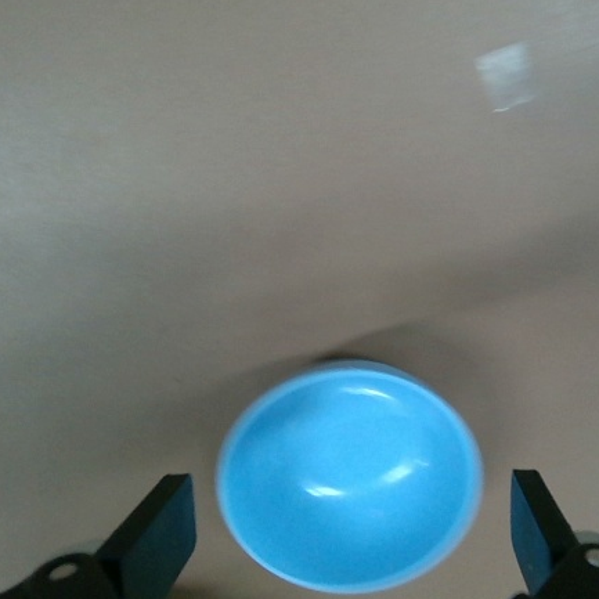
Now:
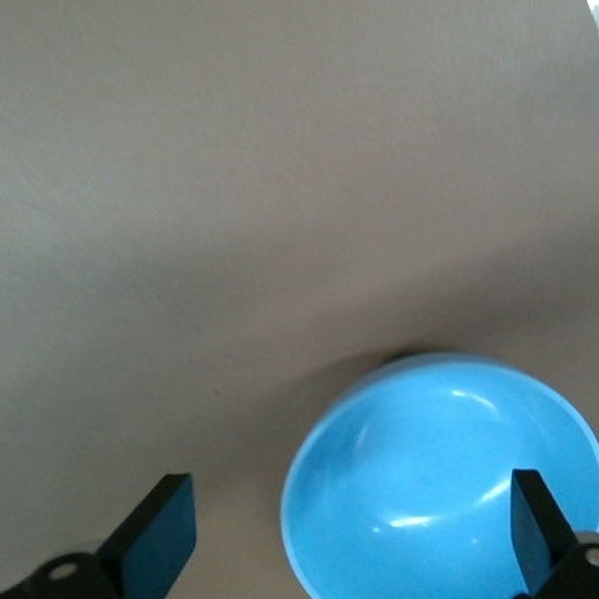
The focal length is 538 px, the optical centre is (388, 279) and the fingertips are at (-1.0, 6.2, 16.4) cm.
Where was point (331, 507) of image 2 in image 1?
[263, 477]
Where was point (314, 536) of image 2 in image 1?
[247, 499]
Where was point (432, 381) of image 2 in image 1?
[351, 380]
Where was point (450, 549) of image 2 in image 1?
[362, 519]
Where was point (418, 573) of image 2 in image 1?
[337, 537]
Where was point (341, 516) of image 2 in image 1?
[271, 485]
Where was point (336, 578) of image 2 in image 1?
[266, 536]
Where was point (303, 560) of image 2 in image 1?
[237, 519]
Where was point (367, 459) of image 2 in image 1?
[295, 440]
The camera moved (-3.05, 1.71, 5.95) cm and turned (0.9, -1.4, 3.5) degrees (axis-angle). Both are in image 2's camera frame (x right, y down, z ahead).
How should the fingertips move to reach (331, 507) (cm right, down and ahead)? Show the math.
Same point in image 1: (263, 477)
Lens distortion: small
Corrected for the turn = (263, 477) rotated by (-0.9, 1.4, -3.5) degrees = (289, 492)
Disparity in x = 289 - 331 = -42 px
Pixels from centre = 289 - 388 = -99 px
Depth = (focal length × move right - pixels from centre × move ahead) / disparity = (538 × (-3.05) - (-99) × 5.95) / (-42) = (-1640.9 - (-589.05)) / (-42) = -1051.85 / (-42) = 25.0 cm
Right of the camera = (x - centre x) × depth / focal length = (331 - 388) × 25.0 / 538 = -2.6 cm
Down from the camera = (y - centre y) × depth / focal length = (507 - 279) × 25.0 / 538 = 10.6 cm
Offset = (right, down, depth) - fingertips = (-2.6, 10.6, 25.0) - (-1.0, 6.2, 16.4) = (-1.6, 4.4, 8.6) cm
Between the fingers? no
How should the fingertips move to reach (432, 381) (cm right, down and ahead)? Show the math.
Same point in image 1: (351, 380)
Lens distortion: small
Corrected for the turn = (351, 380) rotated by (-0.9, 1.4, -3.5) degrees = (371, 390)
Disparity in x = 371 - 432 = -61 px
Pixels from centre = 371 - 388 = -17 px
Depth = (focal length × move right - pixels from centre × move ahead) / disparity = (538 × (-3.05) - (-17) × 5.95) / (-61) = (-1640.9 - (-101.15)) / (-61) = -1539.75 / (-61) = 25.2 cm
Right of the camera = (x - centre x) × depth / focal length = (432 - 388) × 25.2 / 538 = 2.1 cm
Down from the camera = (y - centre y) × depth / focal length = (381 - 279) × 25.2 / 538 = 4.8 cm
Offset = (right, down, depth) - fingertips = (2.1, 4.8, 25.2) - (-1.0, 6.2, 16.4) = (3.1, -1.4, 8.8) cm
Between the fingers? no
